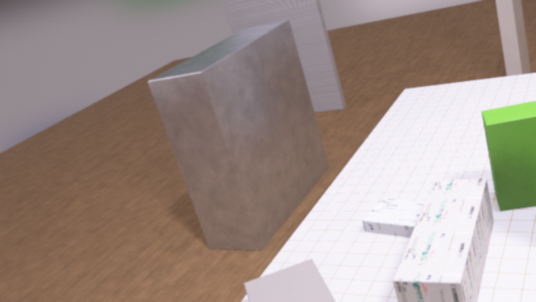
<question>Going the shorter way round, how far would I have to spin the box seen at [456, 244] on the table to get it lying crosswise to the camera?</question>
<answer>64 degrees</answer>
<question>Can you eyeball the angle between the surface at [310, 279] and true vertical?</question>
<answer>90 degrees</answer>
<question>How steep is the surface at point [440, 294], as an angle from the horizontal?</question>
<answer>90 degrees</answer>
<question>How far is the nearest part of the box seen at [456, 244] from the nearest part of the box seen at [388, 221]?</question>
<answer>0.4cm</answer>
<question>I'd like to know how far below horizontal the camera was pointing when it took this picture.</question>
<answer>20 degrees</answer>
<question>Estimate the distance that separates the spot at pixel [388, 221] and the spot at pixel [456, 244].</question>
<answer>14.2cm</answer>
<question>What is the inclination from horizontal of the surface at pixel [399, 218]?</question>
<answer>0 degrees</answer>
